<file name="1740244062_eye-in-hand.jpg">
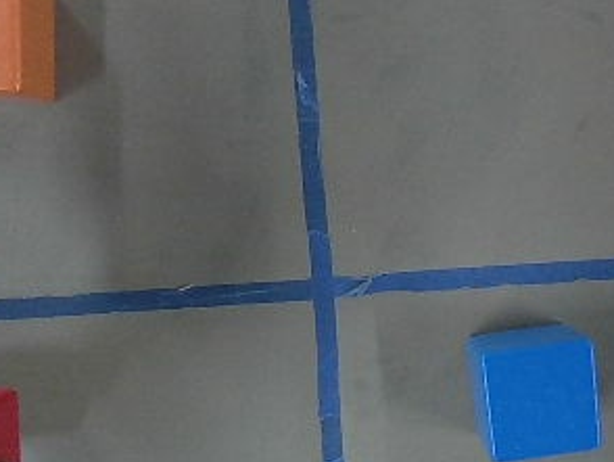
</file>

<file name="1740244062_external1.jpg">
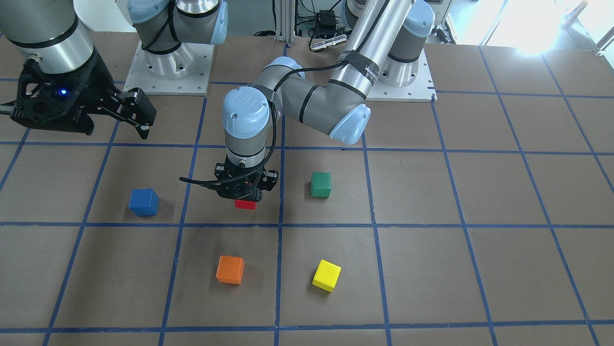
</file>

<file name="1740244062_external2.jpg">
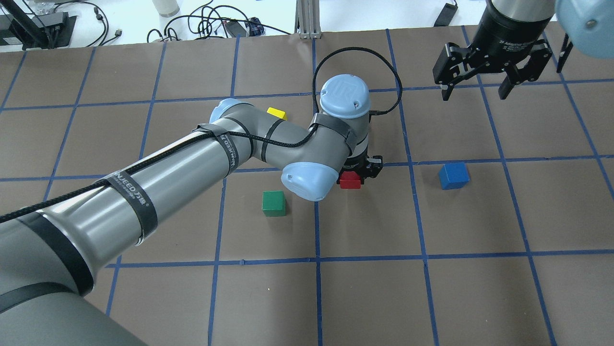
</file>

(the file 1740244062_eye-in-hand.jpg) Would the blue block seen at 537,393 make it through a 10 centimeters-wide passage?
yes

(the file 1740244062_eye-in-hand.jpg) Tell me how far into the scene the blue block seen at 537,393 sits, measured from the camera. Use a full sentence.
The distance between the camera and the blue block seen at 537,393 comes out to 41.4 centimeters.

